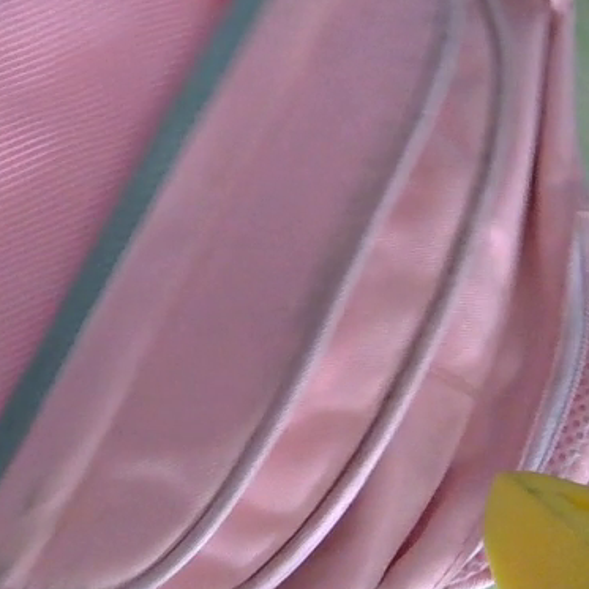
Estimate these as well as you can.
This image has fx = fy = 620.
Q1. is the dark green strip more right than the gripper fingers
Yes or no?
A1. no

Q2. Homework: in the wrist camera image, how far above or below the gripper axis is the pink bag at x=166, y=217?
A2. 0.009m up

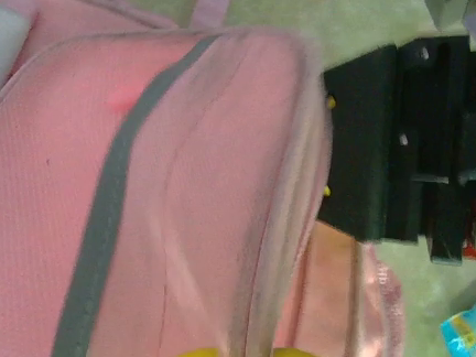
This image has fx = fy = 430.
Q3. is the pink bag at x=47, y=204 more right than the gripper fingers
Yes or no?
A3. no

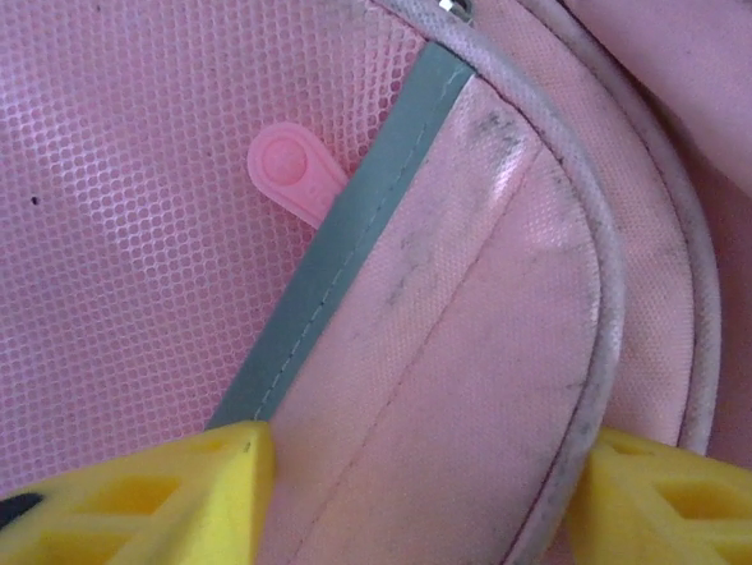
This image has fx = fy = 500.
Q4. is the grey strip more right than the gripper fingers
Yes or no?
A4. no

